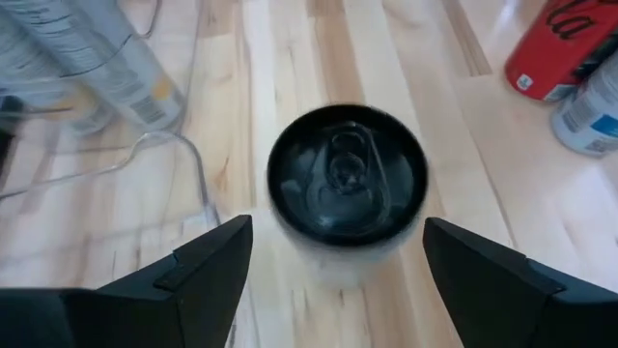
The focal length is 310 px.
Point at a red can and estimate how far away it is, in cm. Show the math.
Pixel: (570, 40)
Edge pixels: (534, 22), (596, 66)
Apparent size = sqrt((596 - 534)^2 + (66 - 22)^2) = 76 px
True size: about 5.7 cm
Depth = focal length * true size / apparent size = 310 * 5.7 / 76 = 23.2 cm
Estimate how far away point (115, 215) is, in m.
0.27
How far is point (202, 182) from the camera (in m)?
0.28
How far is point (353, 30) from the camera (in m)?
0.35
